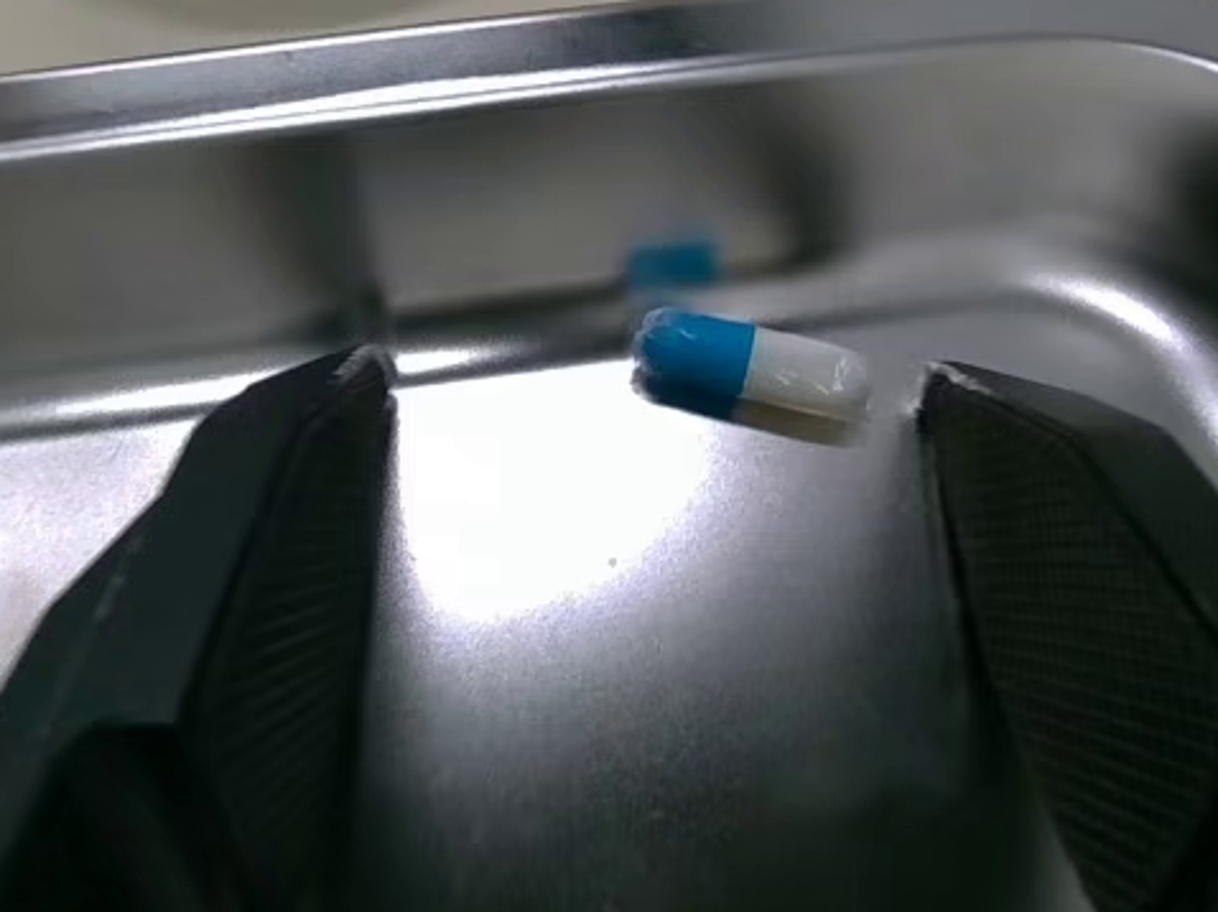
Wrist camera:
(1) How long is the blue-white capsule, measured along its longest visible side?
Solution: 2.5 centimetres
